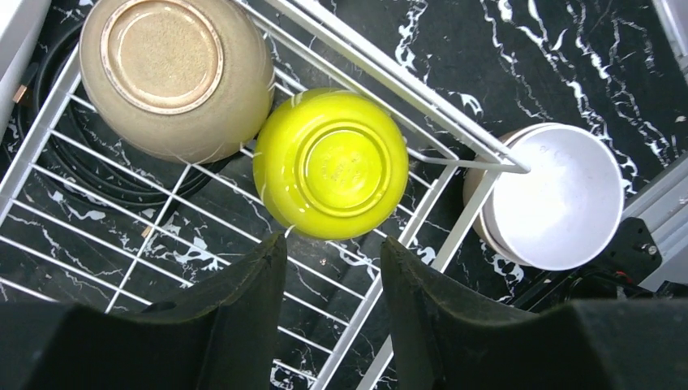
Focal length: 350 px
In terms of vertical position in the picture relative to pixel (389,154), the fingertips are further down.
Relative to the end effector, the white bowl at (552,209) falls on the right.
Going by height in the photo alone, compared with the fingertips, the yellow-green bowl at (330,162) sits higher.
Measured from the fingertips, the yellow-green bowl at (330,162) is 8cm away.
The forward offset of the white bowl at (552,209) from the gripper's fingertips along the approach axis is 10cm.
